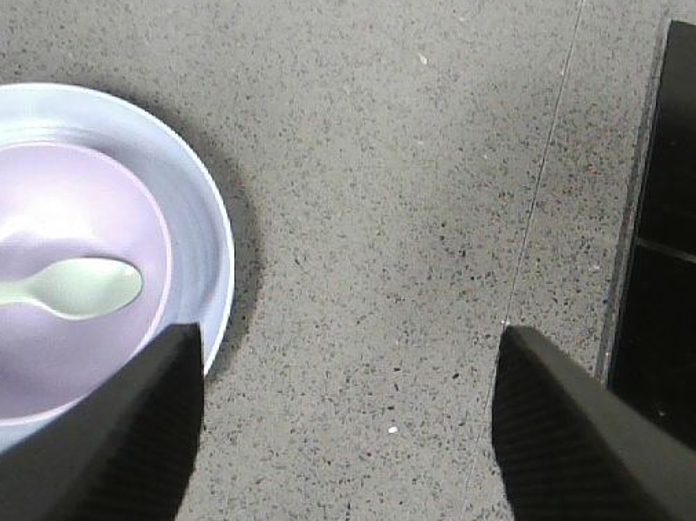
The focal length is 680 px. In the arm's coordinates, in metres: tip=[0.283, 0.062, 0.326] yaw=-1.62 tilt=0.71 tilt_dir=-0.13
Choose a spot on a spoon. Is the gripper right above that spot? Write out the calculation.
Spoon: at (80, 288)
Going straight down, the gripper lands at: (309, 421)
Gap right in the picture: about -0.121 m
Gap up in the picture: about 0.064 m
Picture right, in the arm's axes = (cos(yaw), sin(yaw)) = (cos(-1.62), sin(-1.62)) = (-0.049, -0.999)
Picture up, in the arm's axes = (-sin(yaw), cos(yaw)) = (0.999, -0.049)
Move = gap right * picture right + gap up * picture up = -0.121 * (-0.049, -0.999) + 0.064 * (0.999, -0.049) = (0.070, 0.118) m
Target = tip + move = (0.283, 0.062) + (0.070, 0.118) = (0.353, 0.180) m
Distance to move = sqrt(0.070^2 + 0.118^2) = 0.137 m
Lined up (within 0.02 m)? 0.137 >= 0.02, so no
